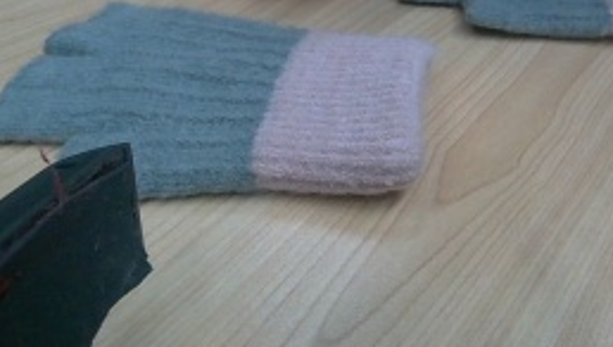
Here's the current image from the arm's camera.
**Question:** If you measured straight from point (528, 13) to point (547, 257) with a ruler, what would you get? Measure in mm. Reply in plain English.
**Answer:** roughly 128 millimetres

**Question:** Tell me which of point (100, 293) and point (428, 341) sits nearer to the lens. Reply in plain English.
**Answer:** Point (100, 293) is in front.

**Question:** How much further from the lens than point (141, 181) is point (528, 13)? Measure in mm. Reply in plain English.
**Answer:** Around 56 millimetres deeper.

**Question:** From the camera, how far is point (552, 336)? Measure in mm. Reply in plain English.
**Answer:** Looks like 129 millimetres.

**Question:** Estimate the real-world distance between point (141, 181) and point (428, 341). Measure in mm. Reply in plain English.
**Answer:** Looks like 99 millimetres.

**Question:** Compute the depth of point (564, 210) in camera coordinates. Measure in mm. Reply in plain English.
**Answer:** Around 157 millimetres.

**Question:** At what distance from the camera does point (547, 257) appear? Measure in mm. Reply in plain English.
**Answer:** It's 145 millimetres away.

